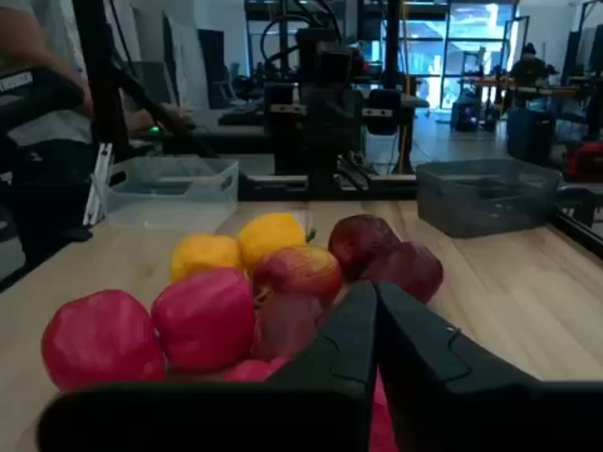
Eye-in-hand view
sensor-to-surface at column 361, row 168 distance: 80.5cm.
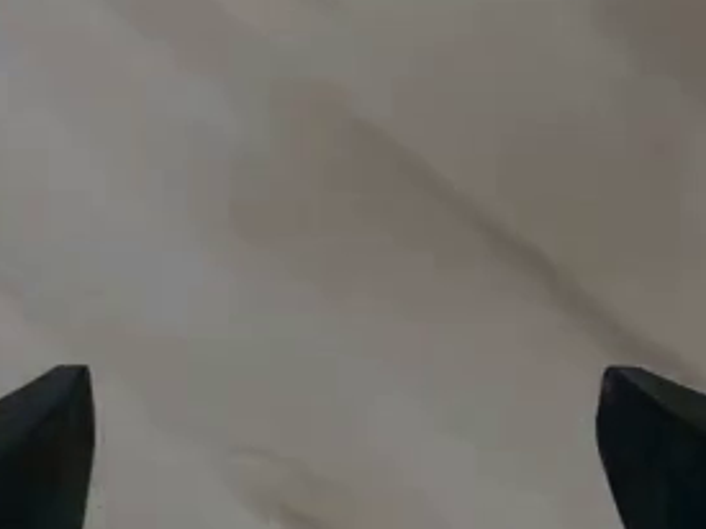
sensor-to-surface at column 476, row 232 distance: 19.5cm.
